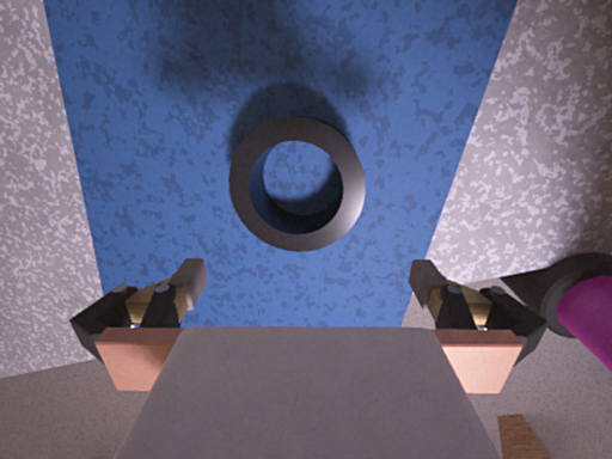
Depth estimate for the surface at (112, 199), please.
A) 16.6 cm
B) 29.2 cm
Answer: B
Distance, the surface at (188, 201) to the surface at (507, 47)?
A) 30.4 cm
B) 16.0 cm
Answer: A
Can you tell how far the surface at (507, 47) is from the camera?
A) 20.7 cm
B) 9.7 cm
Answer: A
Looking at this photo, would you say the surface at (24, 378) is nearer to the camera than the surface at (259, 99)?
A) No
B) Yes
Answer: A
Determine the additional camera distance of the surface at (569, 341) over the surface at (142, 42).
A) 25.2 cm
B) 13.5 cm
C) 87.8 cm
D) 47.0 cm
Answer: C
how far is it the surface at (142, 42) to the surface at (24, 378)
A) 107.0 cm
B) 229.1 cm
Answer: B
